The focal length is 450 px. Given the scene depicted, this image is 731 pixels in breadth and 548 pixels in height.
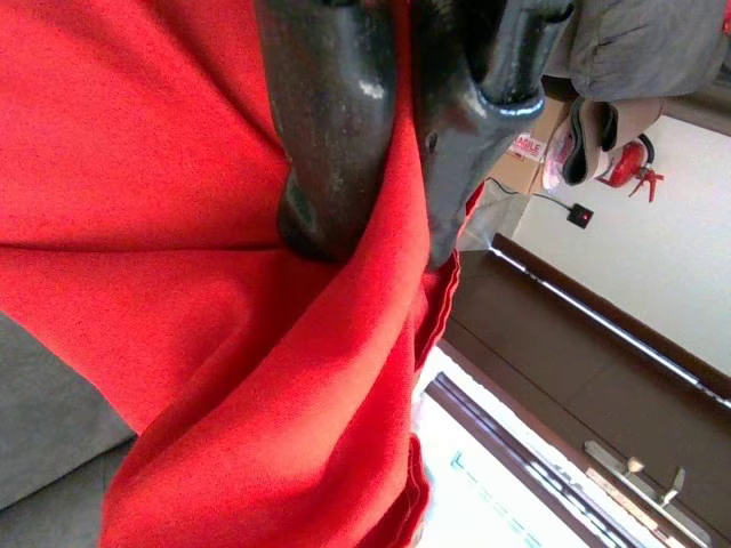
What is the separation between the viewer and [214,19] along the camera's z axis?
8.4cm

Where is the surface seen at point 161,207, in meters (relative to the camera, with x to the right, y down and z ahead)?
(-0.044, -0.014, 0.096)

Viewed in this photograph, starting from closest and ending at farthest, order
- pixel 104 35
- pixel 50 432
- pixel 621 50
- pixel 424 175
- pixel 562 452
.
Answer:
1. pixel 424 175
2. pixel 104 35
3. pixel 50 432
4. pixel 621 50
5. pixel 562 452

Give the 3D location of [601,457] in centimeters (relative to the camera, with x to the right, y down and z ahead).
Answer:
(54.7, 42.9, 104.2)

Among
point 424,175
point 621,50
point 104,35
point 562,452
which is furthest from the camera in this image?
point 562,452

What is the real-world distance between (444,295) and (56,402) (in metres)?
0.571

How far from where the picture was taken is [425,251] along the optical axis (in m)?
0.059

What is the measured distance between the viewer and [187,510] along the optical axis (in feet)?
0.204

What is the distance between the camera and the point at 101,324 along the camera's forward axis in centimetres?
9.6

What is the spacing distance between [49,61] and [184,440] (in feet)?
0.251

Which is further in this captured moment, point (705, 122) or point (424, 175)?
point (705, 122)

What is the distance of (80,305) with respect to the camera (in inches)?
3.79

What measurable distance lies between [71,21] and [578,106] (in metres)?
0.997

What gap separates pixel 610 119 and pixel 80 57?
3.323 feet

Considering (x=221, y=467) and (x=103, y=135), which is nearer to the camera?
(x=221, y=467)

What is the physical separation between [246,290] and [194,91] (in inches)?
1.61

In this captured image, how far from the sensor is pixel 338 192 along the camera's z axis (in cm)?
6.3

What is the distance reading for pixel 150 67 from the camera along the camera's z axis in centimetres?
8.7

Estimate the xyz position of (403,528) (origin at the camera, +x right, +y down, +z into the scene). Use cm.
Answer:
(0.5, 3.9, 6.8)

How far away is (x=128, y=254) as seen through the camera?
3.82 inches

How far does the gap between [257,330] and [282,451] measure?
27 millimetres

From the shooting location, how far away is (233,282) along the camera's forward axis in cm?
9.1

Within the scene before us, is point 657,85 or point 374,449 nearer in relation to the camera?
point 374,449
